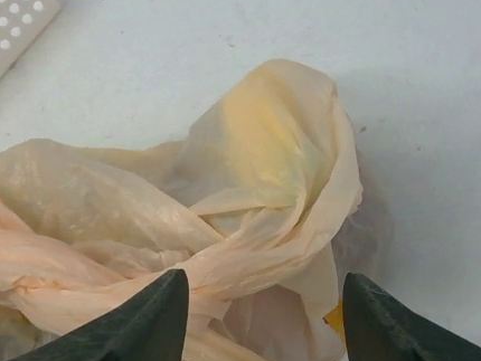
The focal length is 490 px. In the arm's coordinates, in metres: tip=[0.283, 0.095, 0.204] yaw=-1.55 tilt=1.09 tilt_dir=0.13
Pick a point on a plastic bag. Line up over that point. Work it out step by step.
Plastic bag: pixel (225, 205)
Going straight down, the gripper lands at: (300, 295)
Offset right in the picture: about -0.025 m
Offset up in the picture: about 0.035 m
Picture right, in the arm's axes = (cos(yaw), sin(yaw)) = (cos(-1.55), sin(-1.55)) = (0.021, -1.000)
Picture up, in the arm's axes = (-sin(yaw), cos(yaw)) = (1.000, 0.021)
Move = offset right * picture right + offset up * picture up = -0.025 * (0.021, -1.000) + 0.035 * (1.000, 0.021) = (0.034, 0.026) m
Goal = tip + move = (0.283, 0.095) + (0.034, 0.026) = (0.317, 0.121) m
Length of the move = sqrt(0.034^2 + 0.026^2) = 0.043 m
Lined up to begin with (within 0.02 m)? 0.043 >= 0.02, so no
